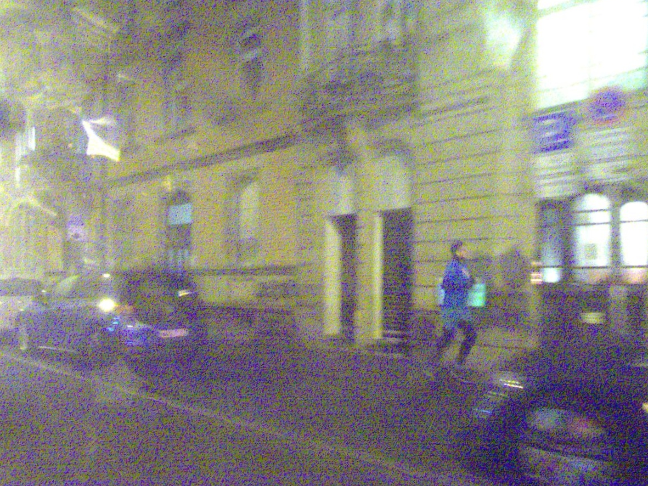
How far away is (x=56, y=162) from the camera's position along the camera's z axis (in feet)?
57.7

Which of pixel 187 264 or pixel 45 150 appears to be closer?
pixel 187 264

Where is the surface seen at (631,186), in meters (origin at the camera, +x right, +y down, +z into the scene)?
(2.99, -0.53, 5.21)

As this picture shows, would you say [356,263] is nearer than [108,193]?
Yes

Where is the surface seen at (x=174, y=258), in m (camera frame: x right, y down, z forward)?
(-3.95, 0.42, 14.71)

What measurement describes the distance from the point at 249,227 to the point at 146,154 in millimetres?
4888

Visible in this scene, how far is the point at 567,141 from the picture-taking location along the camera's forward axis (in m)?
5.67

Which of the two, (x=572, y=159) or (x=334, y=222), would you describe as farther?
(x=334, y=222)

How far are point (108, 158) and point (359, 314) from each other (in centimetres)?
1086

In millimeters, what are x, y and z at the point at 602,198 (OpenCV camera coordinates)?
(2787, -430, 5371)

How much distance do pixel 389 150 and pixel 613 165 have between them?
15.7 ft

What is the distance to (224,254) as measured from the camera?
12737 millimetres

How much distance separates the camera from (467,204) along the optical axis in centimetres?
831

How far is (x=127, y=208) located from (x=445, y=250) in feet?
39.8

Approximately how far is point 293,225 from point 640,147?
22.9ft

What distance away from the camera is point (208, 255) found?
1313 centimetres

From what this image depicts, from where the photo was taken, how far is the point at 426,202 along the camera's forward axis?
886 cm

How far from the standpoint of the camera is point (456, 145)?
8504 millimetres

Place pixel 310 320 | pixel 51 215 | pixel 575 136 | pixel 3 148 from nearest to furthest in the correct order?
pixel 575 136 < pixel 310 320 < pixel 51 215 < pixel 3 148

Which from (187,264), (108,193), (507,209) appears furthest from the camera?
(108,193)

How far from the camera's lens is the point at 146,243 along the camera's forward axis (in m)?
15.3

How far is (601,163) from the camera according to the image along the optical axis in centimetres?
535

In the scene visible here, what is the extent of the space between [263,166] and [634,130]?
26.0ft
